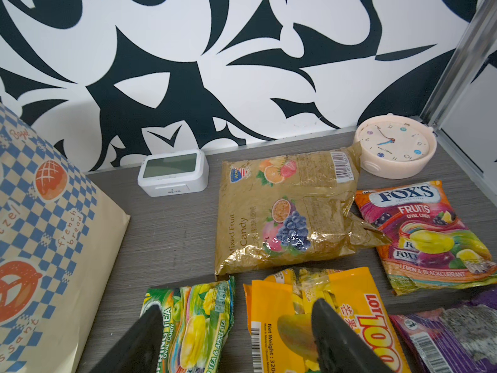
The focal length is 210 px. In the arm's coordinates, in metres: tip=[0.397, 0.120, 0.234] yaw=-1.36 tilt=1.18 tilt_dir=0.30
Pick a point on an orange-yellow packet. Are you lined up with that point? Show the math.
Orange-yellow packet: pixel (285, 295)
Going straight down, the gripper lands at: (275, 349)
Gap right in the image ≈ 0.016 m
Gap up in the image ≈ 0.050 m
Image right, in the arm's axes = (cos(yaw), sin(yaw)) = (cos(-1.36), sin(-1.36)) = (0.209, -0.978)
Image up, in the arm's axes = (-sin(yaw), cos(yaw)) = (0.978, 0.209)
Move = gap right · image right + gap up · image up = 0.016 · (0.209, -0.978) + 0.050 · (0.978, 0.209) = (0.052, -0.005) m
New position = tip + move = (0.397, 0.120) + (0.052, -0.005) = (0.449, 0.115) m
Distance to move = √(0.052² + (-0.005)²) = 0.052 m
Lined up (within 0.02 m)? 0.052 ≥ 0.02, so no
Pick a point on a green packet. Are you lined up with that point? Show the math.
Green packet: pixel (198, 308)
Going straight down, the gripper lands at: (275, 349)
Gap right in the image ≈ -0.100 m
Gap up in the image ≈ 0.044 m
Image right, in the arm's axes = (cos(yaw), sin(yaw)) = (cos(-1.36), sin(-1.36)) = (0.209, -0.978)
Image up, in the arm's axes = (-sin(yaw), cos(yaw)) = (0.978, 0.209)
Move = gap right · image right + gap up · image up = -0.100 · (0.209, -0.978) + 0.044 · (0.978, 0.209) = (0.022, 0.107) m
New position = tip + move = (0.397, 0.120) + (0.022, 0.107) = (0.419, 0.227) m
Distance to move = √(0.022² + 0.107²) = 0.109 m
Lined up (within 0.02 m)? 0.109 ≥ 0.02, so no
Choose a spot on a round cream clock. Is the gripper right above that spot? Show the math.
Round cream clock: pixel (399, 143)
Going straight down, the gripper lands at: (275, 349)
Gap right in the image ≈ 0.247 m
Gap up in the image ≈ 0.281 m
Image right, in the arm's axes = (cos(yaw), sin(yaw)) = (cos(-1.36), sin(-1.36)) = (0.209, -0.978)
Image up, in the arm's axes = (-sin(yaw), cos(yaw)) = (0.978, 0.209)
Move = gap right · image right + gap up · image up = 0.247 · (0.209, -0.978) + 0.281 · (0.978, 0.209) = (0.326, -0.183) m
New position = tip + move = (0.397, 0.120) + (0.326, -0.183) = (0.723, -0.063) m
Distance to move = √(0.326² + (-0.183)²) = 0.374 m
Lined up (within 0.02 m)? 0.374 ≥ 0.02, so no
